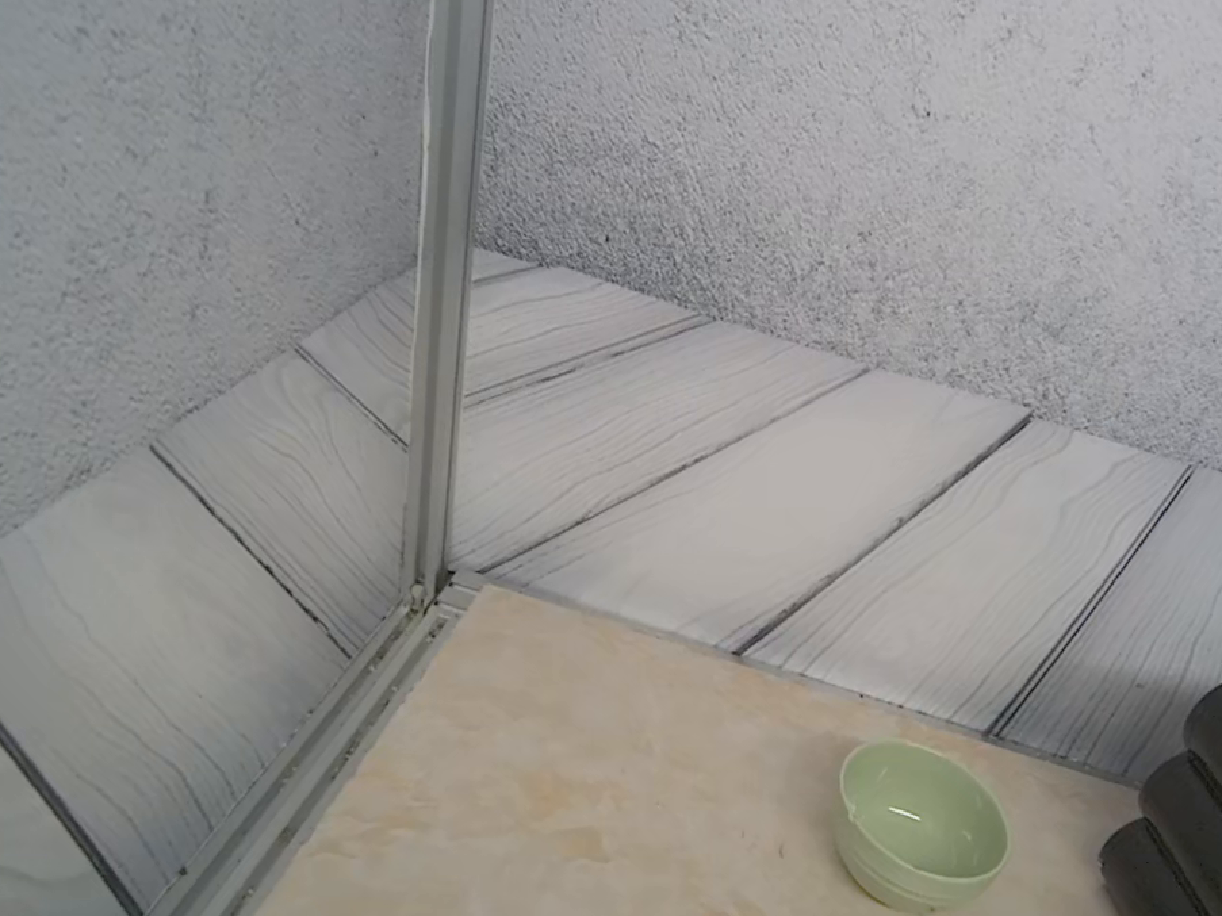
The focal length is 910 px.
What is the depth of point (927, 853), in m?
0.599
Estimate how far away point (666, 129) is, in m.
0.574
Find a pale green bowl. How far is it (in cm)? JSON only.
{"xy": [911, 863], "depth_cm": 58.9}
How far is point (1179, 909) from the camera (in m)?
0.562
